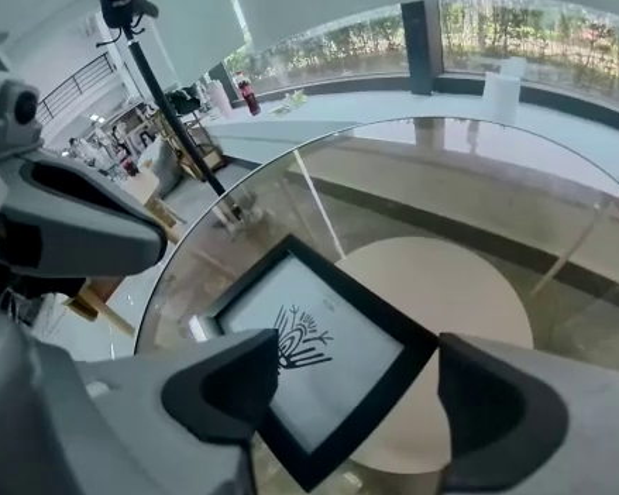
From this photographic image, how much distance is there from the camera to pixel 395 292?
39.2 cm

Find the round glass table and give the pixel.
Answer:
(597, 275)

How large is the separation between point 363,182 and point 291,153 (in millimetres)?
147

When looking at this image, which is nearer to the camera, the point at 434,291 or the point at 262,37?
the point at 434,291

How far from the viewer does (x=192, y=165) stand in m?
1.97

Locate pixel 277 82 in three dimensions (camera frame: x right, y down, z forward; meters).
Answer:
(-0.268, -1.083, 1.207)

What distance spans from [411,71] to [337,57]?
1.589 feet

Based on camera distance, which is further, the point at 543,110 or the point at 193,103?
the point at 193,103

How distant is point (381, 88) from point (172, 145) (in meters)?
2.20

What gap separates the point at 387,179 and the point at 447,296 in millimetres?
255

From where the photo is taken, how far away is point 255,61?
1.17m

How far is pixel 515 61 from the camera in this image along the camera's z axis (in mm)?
330

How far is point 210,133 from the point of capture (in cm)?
162.9

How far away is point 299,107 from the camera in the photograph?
34.49 inches

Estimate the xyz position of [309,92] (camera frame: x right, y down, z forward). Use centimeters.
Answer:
(-3.5, -81.7, 97.4)

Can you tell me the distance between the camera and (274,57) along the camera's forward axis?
3.423 feet

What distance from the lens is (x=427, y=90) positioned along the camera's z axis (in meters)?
0.52

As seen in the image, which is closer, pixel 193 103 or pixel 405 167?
pixel 405 167
